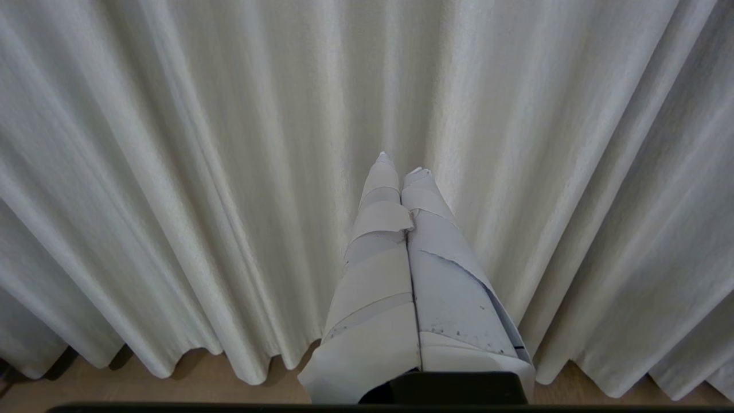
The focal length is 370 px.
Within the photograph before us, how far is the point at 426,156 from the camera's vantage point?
66.8 centimetres

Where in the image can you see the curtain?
(172, 172)
